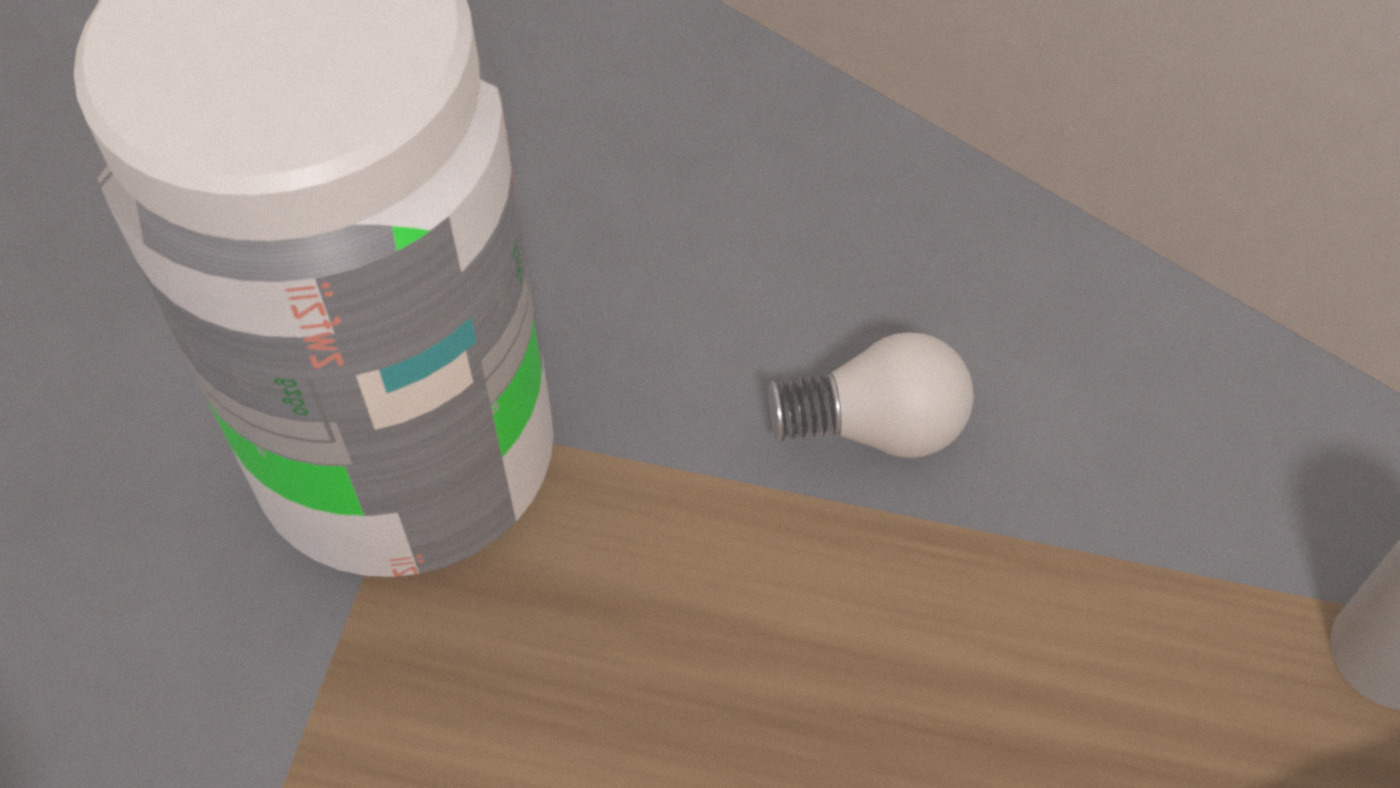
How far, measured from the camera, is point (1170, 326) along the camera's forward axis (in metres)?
0.38

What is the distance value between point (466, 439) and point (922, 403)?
0.323 ft

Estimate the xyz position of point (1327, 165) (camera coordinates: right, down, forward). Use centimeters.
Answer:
(32.1, -11.7, 80.4)

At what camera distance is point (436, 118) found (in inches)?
9.49

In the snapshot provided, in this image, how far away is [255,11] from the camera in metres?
0.25

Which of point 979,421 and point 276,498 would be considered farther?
point 979,421

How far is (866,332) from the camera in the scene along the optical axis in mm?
376

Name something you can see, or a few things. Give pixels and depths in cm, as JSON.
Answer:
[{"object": "jar", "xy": [333, 259], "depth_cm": 24.6}]

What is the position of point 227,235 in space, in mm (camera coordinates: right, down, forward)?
(-72, -24, 241)

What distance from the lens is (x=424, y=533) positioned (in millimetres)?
322

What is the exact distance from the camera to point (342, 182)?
23.5cm

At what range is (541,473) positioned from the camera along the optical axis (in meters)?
0.34

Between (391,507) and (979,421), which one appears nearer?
(391,507)

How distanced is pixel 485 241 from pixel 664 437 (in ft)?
0.34

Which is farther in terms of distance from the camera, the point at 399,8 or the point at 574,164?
the point at 574,164

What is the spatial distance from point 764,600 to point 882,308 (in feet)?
0.27

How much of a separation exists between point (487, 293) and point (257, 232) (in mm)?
49

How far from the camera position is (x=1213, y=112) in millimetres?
830
